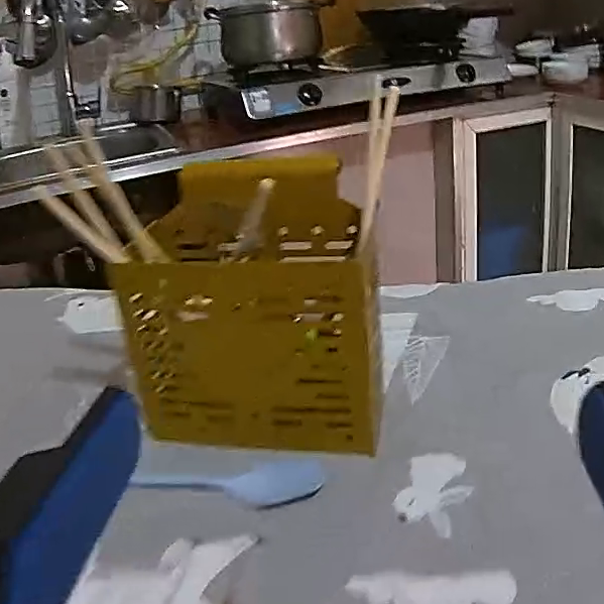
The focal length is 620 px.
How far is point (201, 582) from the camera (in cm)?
26.4
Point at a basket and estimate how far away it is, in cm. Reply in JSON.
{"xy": [260, 352], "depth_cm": 34.4}
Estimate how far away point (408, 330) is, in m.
0.482
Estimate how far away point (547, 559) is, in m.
0.264
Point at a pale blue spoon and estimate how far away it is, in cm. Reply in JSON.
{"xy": [271, 484], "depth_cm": 33.2}
